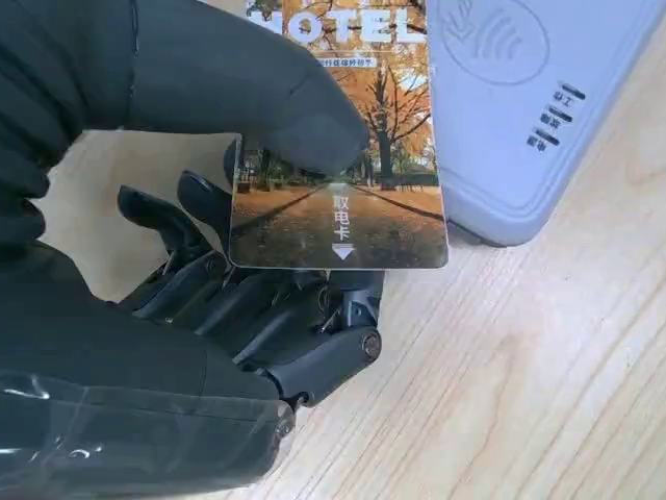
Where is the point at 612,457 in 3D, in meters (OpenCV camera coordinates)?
(0.098, 0.073, 0.152)

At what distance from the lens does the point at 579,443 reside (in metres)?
0.15

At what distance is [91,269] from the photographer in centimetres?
16.0

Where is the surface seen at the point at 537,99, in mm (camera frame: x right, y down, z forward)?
(61, -45, 131)

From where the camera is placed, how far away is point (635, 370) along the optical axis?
0.501 ft

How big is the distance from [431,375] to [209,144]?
0.11 meters

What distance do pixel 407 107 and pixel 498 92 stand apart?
31 mm

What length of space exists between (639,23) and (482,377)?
0.12 metres

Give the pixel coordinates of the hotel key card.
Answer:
[349,177]

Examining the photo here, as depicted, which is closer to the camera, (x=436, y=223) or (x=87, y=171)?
(x=436, y=223)

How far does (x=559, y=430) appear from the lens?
0.498 ft

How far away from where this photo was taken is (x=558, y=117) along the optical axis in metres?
0.13

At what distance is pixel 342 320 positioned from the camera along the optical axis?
122 millimetres

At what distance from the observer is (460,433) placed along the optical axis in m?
0.15

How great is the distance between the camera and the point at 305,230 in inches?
4.43

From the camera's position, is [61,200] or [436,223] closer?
[436,223]
